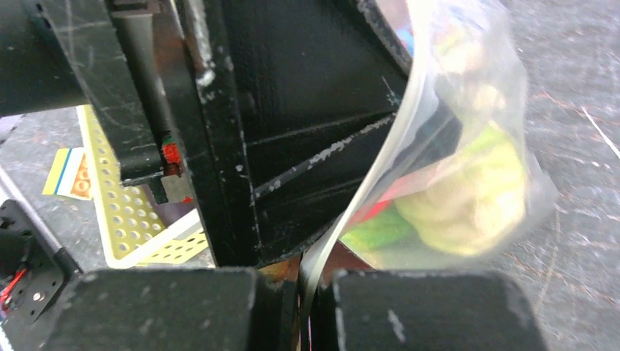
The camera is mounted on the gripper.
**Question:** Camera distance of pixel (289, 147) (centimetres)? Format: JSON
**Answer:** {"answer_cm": 7.4}

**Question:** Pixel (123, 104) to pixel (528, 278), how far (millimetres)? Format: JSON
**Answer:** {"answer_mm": 283}

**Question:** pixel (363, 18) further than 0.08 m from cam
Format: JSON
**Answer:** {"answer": false}

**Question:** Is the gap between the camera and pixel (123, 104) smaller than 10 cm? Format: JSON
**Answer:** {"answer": true}

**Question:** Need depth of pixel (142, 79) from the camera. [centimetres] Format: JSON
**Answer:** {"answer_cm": 7.1}

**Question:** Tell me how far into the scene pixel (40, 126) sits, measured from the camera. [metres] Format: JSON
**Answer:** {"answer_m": 0.510}

